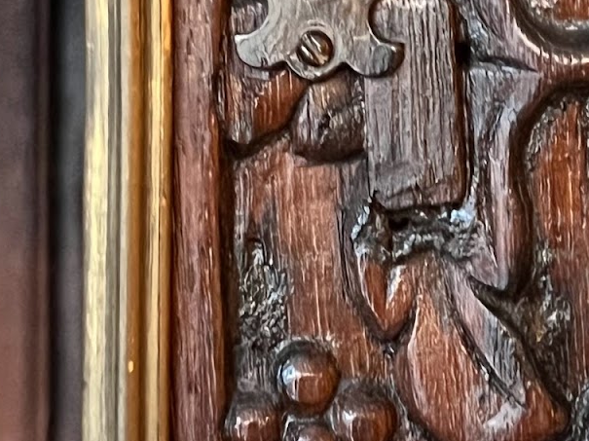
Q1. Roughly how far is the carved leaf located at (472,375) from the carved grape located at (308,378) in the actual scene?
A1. Roughly 2.8 cm.

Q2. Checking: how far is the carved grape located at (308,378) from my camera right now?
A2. Roughly 31.0 cm from the viewpoint.

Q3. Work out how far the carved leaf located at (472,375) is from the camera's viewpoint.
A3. About 31.0 cm from the camera.

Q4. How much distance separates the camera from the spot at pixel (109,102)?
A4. The spot at pixel (109,102) sits about 30.7 cm away.

